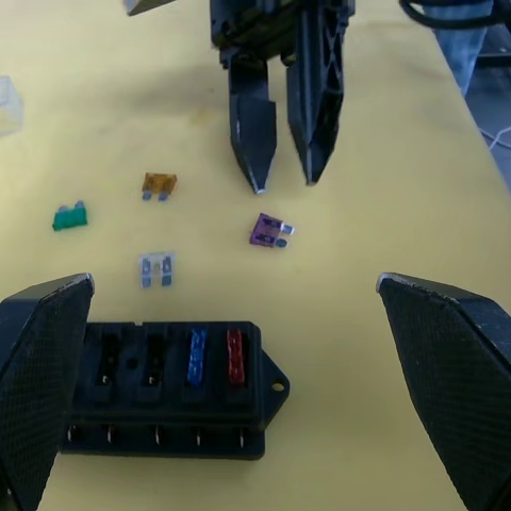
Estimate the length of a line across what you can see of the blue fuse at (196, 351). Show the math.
Real size ≈ 2.1 cm
Edges: (194, 386), (199, 328)
Size in pixels = √((199 − 194)² + (386 − 328)²) = 58 px
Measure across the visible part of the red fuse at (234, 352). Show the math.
Real size ≈ 1.9 cm
Edges: (233, 329), (237, 385)
Size in pixels = √((237 − 233)² + (385 − 329)²) = 56 px
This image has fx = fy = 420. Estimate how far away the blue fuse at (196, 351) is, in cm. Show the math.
Distance = focal length × real size ÷ size in pixels = 420 × 2.1 ÷ 58 = 15.2 cm
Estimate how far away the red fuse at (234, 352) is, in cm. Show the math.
Distance = focal length × real size ÷ size in pixels = 420 × 1.9 ÷ 56 = 14.2 cm
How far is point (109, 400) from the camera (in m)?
0.142
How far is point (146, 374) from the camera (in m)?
0.148
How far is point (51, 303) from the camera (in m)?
0.079
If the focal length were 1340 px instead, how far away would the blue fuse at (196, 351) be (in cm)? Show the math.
Distance = focal length × real size ÷ size in pixels = 1340 × 2.1 ÷ 58 = 48.5 cm
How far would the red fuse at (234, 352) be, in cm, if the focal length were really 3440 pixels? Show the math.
Distance = focal length × real size ÷ size in pixels = 3440 × 1.9 ÷ 56 = 116.7 cm
